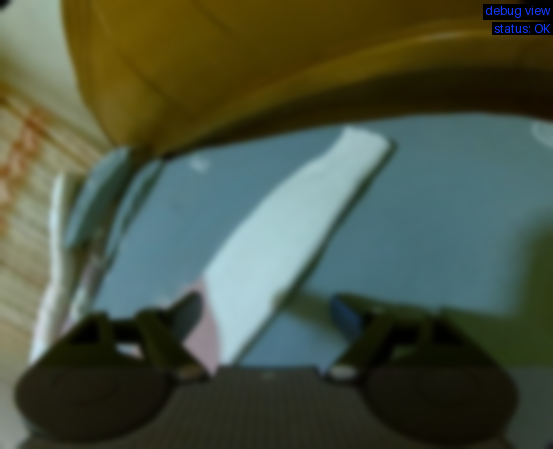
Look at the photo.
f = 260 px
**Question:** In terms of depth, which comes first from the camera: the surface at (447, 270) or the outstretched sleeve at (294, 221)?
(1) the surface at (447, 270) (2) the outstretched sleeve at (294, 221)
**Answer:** 1

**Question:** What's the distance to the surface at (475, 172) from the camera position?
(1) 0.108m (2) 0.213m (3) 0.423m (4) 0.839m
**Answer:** 1

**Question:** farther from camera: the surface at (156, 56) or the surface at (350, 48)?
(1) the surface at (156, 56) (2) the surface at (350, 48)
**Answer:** 1

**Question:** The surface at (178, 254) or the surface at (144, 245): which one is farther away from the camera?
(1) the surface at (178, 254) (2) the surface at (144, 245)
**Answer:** 2

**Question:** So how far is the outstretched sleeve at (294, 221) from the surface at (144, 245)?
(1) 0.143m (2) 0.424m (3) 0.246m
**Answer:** 2

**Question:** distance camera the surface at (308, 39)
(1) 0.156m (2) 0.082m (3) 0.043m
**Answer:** 1

